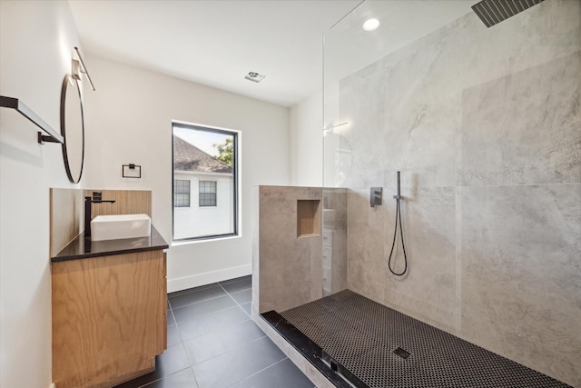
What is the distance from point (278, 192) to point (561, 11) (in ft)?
7.41

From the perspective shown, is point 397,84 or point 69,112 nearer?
point 69,112

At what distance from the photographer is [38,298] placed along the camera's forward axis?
1.16 meters

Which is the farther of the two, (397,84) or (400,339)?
(397,84)

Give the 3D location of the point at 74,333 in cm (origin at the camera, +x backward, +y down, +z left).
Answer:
(-138, 79, 123)

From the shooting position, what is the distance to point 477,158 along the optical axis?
6.12ft

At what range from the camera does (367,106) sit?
8.59 ft

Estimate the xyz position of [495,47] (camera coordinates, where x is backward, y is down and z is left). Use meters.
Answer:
(-1.77, -1.07, -1.50)

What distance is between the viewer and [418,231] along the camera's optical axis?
7.34 ft

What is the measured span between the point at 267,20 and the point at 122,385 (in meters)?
2.85

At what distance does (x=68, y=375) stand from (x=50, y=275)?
1.92 feet

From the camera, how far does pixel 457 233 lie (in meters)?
1.98

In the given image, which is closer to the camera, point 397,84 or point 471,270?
point 471,270

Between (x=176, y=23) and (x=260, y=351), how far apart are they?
2773mm

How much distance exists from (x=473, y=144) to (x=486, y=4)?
100 centimetres

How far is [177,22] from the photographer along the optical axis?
2.06 m

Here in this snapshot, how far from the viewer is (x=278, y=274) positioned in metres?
2.32

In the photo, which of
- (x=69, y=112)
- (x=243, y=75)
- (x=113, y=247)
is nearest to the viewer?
(x=113, y=247)

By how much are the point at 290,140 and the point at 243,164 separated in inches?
37.8

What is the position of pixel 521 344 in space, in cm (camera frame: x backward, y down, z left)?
(-165, 102, -157)

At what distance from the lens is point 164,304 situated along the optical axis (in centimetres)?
164

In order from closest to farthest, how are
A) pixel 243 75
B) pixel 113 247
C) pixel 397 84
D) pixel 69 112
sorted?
pixel 113 247
pixel 69 112
pixel 397 84
pixel 243 75

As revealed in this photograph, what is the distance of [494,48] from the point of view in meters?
1.78
